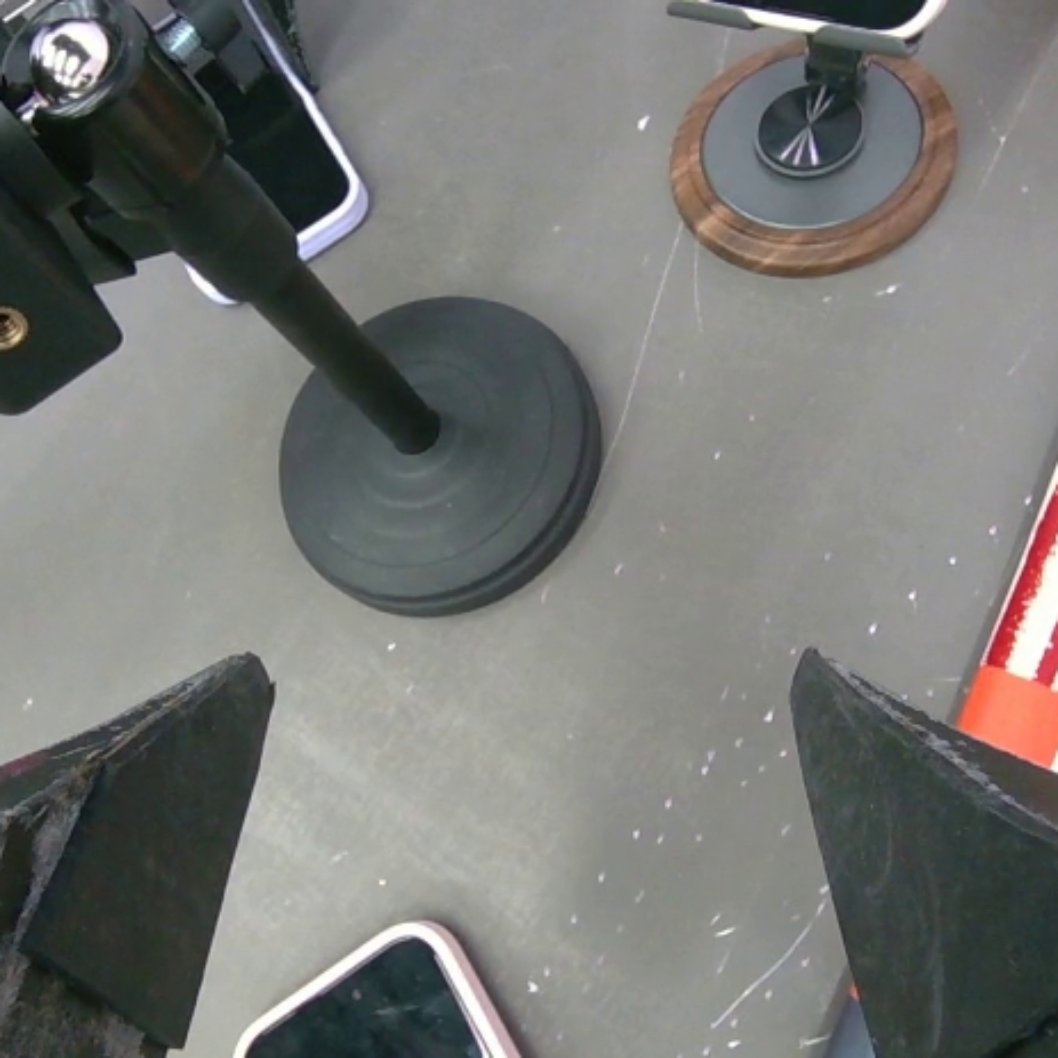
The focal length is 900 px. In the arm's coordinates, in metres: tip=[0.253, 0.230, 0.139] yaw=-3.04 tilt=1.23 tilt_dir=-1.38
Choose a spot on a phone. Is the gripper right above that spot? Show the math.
Phone: pixel (398, 1022)
Spot straight below the gripper: (640, 766)
Offset right in the picture ≈ -0.068 m
Offset up in the picture ≈ -0.069 m
Picture right, in the arm's axes = (cos(yaw), sin(yaw)) = (cos(-3.04), sin(-3.04)) = (-0.995, -0.101)
Picture up, in the arm's axes = (-sin(yaw), cos(yaw)) = (0.101, -0.995)
Move = offset right * picture right + offset up * picture up = -0.068 * (-0.995, -0.101) + (-0.069) * (0.101, -0.995) = (0.061, 0.076) m
New position = tip + move = (0.253, 0.230) + (0.061, 0.076) = (0.314, 0.306) m
Length of the move = sqrt(0.061^2 + 0.076^2) = 0.097 m
Lined up (within 0.02 m)? 0.097 >= 0.02, so no
